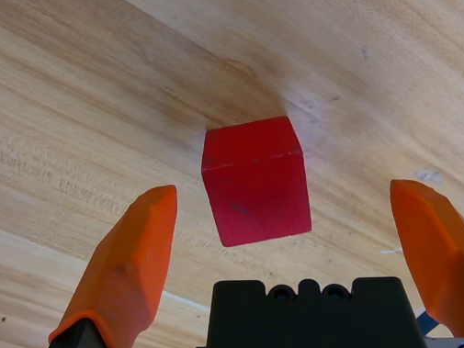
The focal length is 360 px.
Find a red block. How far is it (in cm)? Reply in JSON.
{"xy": [254, 173], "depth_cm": 13.8}
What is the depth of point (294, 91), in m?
0.167
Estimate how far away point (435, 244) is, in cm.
10.8
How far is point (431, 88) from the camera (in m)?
0.171
